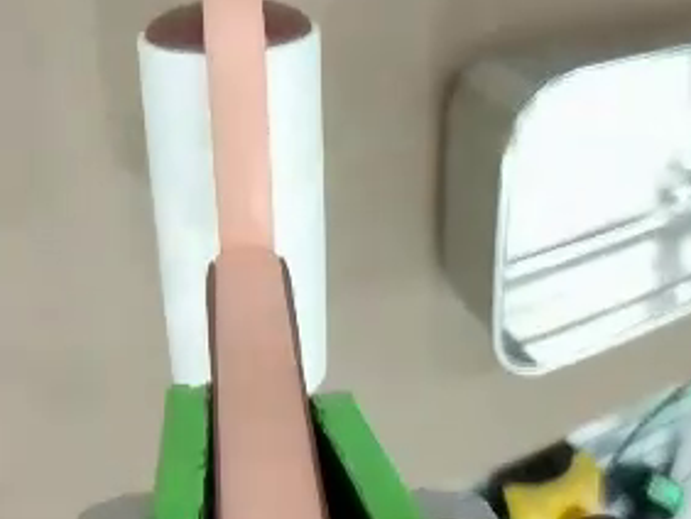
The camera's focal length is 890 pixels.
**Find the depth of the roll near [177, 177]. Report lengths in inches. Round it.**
~8 in.

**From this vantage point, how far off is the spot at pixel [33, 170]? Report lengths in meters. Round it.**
~0.28 m.

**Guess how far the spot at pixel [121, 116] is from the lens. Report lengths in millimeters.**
~289 mm.

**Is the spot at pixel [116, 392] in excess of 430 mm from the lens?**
No.

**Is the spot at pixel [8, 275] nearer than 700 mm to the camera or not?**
Yes.

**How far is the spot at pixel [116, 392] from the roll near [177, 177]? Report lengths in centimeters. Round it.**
~18 cm.

